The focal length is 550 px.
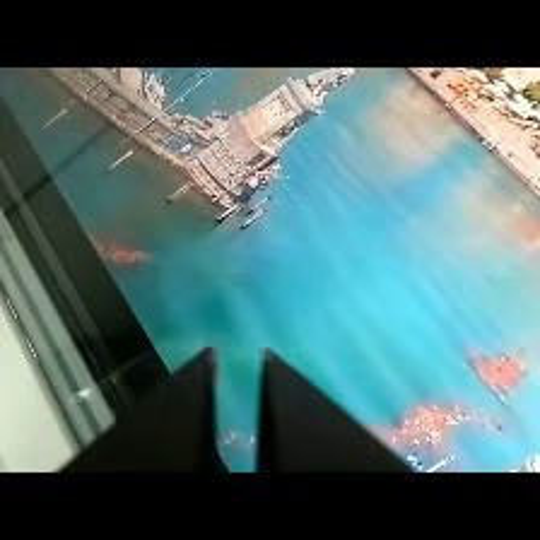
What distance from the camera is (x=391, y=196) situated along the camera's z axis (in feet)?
1.52

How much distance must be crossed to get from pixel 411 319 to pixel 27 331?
363mm

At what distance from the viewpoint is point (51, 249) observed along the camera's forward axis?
1.862 feet

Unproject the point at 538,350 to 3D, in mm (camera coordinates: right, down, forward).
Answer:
(219, 37, 399)

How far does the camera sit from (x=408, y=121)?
481 mm

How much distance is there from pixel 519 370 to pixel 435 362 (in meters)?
0.06

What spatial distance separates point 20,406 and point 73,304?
10.8cm

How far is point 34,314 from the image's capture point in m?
0.55

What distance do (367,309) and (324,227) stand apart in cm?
8.2

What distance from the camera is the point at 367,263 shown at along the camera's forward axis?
45.3 cm

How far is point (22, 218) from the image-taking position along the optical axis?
0.59 metres

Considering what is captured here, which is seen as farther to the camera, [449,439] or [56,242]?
[56,242]

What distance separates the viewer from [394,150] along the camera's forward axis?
1.563ft

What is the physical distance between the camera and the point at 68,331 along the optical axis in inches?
20.97

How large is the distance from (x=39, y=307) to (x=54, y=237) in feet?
0.24

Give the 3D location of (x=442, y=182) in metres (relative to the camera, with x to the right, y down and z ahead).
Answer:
(0.171, -0.097, 0.456)

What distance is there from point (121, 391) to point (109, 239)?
152 millimetres

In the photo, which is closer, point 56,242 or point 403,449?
point 403,449

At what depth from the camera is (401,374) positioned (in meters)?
0.42

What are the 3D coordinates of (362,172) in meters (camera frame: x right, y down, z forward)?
(0.111, -0.111, 0.479)
